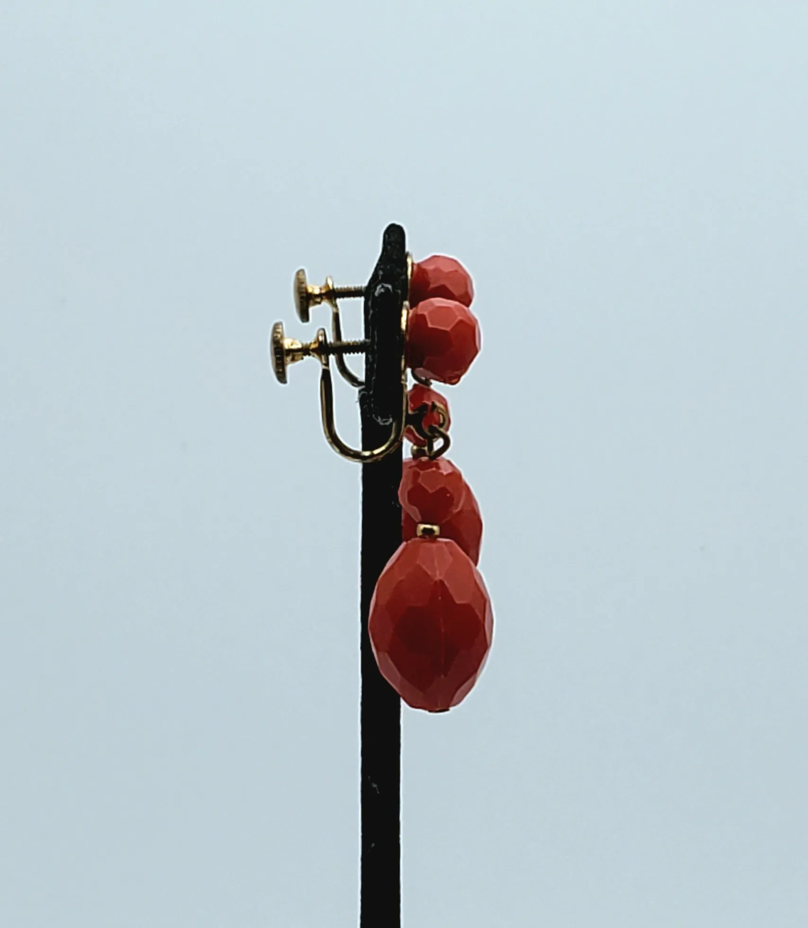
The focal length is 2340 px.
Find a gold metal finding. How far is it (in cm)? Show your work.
Position in the image: (329, 408)
Endpoints: (355, 460), (405, 303)
Apparent span = sqrt((405 - 355)^2 + (460 - 303)^2) = 165 px
Physical span ≈ 1.6 cm
Depth = focal length * physical span / apparent span = 2340 * 1.6 / 165 = 22.7 cm
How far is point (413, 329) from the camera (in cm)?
22.1
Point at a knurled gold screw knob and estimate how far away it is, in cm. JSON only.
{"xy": [306, 349], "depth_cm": 22.1}
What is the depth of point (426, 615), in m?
0.214
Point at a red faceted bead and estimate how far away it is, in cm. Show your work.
Position in the image: (431, 623)
Endpoints: (429, 538), (433, 711)
Apparent span = sqrt((433 - 429)^2 + (711 - 538)^2) = 173 px
Physical span ≈ 1.6 cm
Depth = focal length * physical span / apparent span = 2340 * 1.6 / 173 = 21.6 cm
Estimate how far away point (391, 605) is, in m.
0.215
